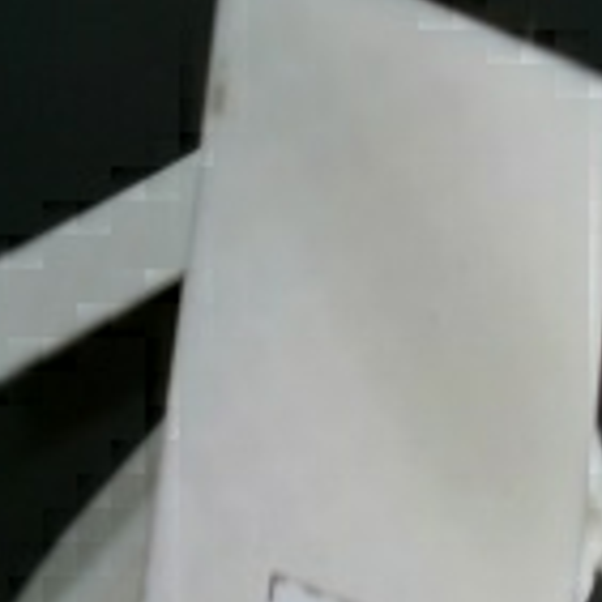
(1) How far does the point at [493, 544] lie from the point of view of this shot (inches)? Just the number.
Solution: 3.6
(2) How far is the point at [446, 599] from the point at [326, 143] (inches)? Just the number.
Solution: 1.5
(3) How far away from the viewer does the point at [326, 143] sit (inches)? Just the number.
Solution: 3.7
(4) Distance of the point at [377, 305] from the lens (inches)? Just the number.
Solution: 3.6
(5) Could you estimate how far the point at [454, 382] is from the camera (inches)? Just the number.
Solution: 3.6
(6) Judge whether the point at [446, 254] lies more than 5.4 inches away from the camera.
Solution: no
(7) Is the point at [446, 599] less than 3 inches out from the lens?
Solution: no
(8) Please report the distance between the lens and the point at [322, 224]. (in inches) Just the number.
Solution: 3.6
